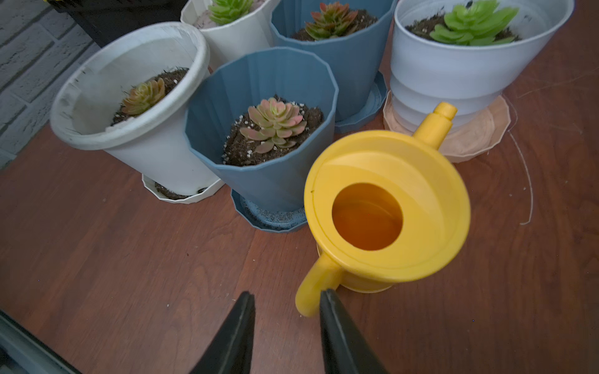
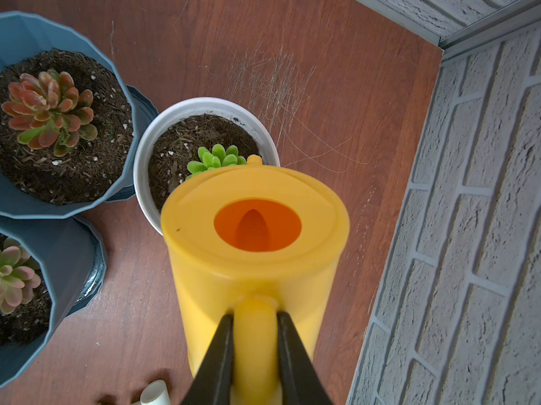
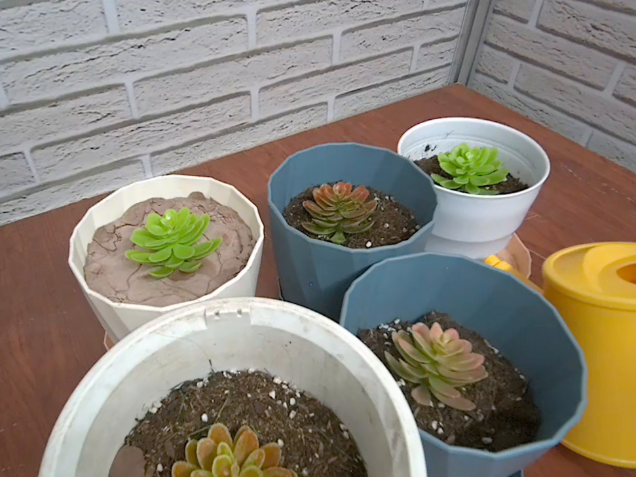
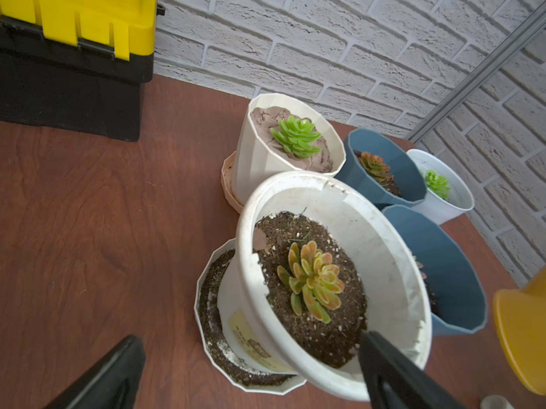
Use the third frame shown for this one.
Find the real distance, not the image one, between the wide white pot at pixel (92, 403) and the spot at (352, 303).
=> 16.7 centimetres
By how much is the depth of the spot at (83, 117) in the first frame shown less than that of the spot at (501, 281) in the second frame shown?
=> 9.2 centimetres
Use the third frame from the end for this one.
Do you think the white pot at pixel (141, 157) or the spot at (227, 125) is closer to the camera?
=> the white pot at pixel (141, 157)
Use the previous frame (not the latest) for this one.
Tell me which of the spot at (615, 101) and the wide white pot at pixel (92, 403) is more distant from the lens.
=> the spot at (615, 101)
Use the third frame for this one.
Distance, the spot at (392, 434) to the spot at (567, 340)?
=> 13.0 centimetres
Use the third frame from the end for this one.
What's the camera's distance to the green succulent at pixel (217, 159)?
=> 21.0 centimetres
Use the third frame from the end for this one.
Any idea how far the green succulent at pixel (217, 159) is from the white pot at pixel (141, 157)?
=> 6.4 centimetres
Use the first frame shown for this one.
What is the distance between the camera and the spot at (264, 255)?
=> 24.7 centimetres
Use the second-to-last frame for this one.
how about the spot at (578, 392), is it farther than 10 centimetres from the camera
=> yep
